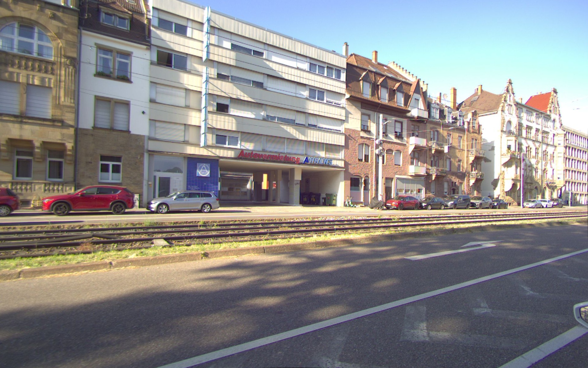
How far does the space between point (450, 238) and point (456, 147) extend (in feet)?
140

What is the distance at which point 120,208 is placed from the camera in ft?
59.1

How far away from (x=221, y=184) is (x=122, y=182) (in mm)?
22913

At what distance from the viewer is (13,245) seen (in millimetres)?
7326

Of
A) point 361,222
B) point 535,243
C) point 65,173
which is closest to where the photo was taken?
point 535,243

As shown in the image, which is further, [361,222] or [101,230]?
[361,222]

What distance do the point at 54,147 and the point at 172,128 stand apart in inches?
301

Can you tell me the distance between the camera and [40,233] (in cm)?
978

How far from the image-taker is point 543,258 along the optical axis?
21.9 feet

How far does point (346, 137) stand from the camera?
33842mm

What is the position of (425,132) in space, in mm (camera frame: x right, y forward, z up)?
(17914, 41727, 7070)

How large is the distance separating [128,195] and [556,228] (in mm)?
22060

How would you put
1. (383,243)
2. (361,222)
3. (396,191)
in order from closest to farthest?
(383,243) → (361,222) → (396,191)

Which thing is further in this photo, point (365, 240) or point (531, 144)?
point (531, 144)

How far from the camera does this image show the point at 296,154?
30.1 metres

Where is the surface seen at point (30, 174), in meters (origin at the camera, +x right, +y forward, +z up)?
(-17.04, 19.36, 0.70)

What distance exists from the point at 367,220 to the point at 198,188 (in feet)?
49.4

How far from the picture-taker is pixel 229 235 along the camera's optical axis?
10139mm

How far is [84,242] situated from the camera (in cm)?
755

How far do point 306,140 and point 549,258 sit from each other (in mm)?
25476

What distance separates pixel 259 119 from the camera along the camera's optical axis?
91.7ft

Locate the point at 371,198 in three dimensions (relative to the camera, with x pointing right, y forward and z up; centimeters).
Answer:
(778, 3122, -123)

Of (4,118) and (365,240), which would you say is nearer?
(365,240)
